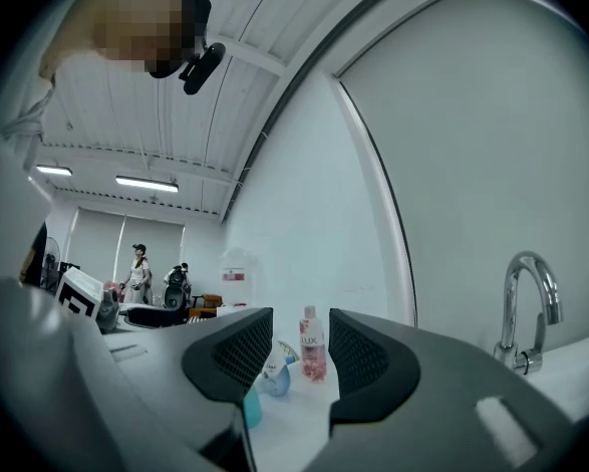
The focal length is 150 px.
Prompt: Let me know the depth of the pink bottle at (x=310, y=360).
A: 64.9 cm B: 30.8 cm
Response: B

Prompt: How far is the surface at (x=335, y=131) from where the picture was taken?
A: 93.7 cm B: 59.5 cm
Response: B

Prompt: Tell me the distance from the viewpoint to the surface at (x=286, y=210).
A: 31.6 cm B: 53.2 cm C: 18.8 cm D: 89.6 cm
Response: D

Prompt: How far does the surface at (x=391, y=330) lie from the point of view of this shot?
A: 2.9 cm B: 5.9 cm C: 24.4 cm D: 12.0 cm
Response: B

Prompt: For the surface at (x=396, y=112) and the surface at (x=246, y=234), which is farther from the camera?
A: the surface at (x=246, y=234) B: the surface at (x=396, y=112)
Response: A

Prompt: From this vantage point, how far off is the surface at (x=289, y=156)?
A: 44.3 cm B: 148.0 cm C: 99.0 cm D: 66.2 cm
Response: C

